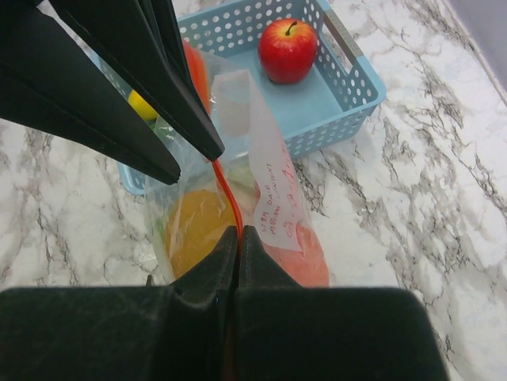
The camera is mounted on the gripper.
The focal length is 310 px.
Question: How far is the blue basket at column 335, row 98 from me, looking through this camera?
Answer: That's 43.2 cm.

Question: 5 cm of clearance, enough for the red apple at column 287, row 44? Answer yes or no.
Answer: no

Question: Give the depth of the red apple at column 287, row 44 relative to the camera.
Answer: It's roughly 38.6 cm from the lens.

